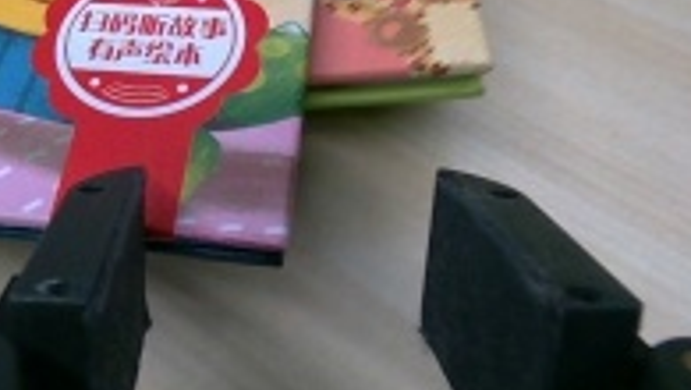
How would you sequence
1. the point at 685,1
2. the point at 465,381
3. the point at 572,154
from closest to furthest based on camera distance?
the point at 465,381 < the point at 572,154 < the point at 685,1

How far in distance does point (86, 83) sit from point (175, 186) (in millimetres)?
22

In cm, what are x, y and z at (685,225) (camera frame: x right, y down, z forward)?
(5.8, 0.5, 14.6)

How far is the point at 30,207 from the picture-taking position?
3.66 inches

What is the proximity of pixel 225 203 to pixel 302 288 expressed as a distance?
0.05 meters

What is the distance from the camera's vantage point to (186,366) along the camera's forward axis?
0.13 m

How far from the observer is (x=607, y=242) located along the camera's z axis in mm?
143

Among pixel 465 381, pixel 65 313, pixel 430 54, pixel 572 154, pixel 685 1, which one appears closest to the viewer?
pixel 65 313

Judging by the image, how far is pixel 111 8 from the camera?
4.39 inches

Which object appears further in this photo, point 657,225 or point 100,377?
point 657,225

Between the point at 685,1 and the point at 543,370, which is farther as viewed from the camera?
the point at 685,1

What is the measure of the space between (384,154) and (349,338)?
3.8cm

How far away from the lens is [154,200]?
9.4 cm

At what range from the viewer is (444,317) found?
97 millimetres

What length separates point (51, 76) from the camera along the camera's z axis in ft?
0.34

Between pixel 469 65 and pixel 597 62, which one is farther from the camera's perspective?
pixel 597 62

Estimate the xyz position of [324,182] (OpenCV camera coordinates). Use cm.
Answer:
(-0.5, -0.2, 14.8)

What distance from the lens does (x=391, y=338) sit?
13.3cm

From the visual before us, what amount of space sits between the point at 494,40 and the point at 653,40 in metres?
0.03

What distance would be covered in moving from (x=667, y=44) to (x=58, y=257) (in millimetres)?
137

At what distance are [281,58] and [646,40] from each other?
0.306ft

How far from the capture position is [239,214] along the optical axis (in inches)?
3.69

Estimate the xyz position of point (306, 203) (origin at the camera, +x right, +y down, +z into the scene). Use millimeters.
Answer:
(-8, 2, 146)
